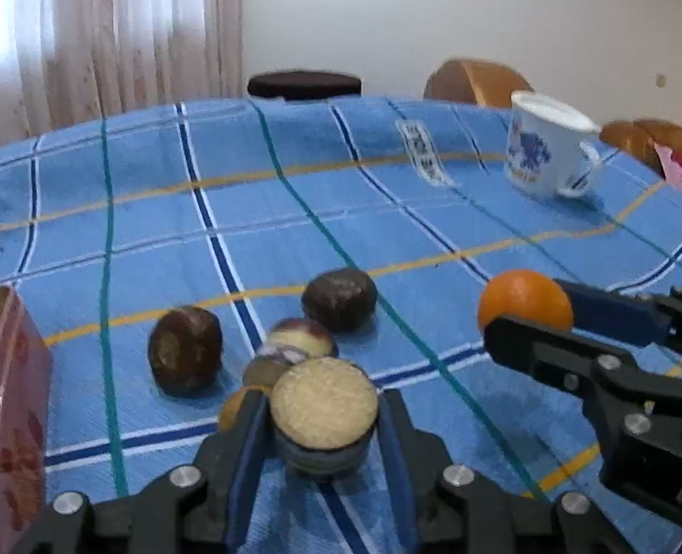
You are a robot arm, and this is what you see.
Which is closer to where the photo was taken from, the spot at pixel (328, 46) or the spot at pixel (480, 238)?
The spot at pixel (480, 238).
Which is closer to where the photo was taken from, the spot at pixel (193, 69) or the spot at pixel (299, 39)?
The spot at pixel (193, 69).
What's the depth to the spot at pixel (424, 251)?
28 centimeters.
Work out how far the spot at pixel (396, 254) is from the camera's viewpoint.
27 centimeters.
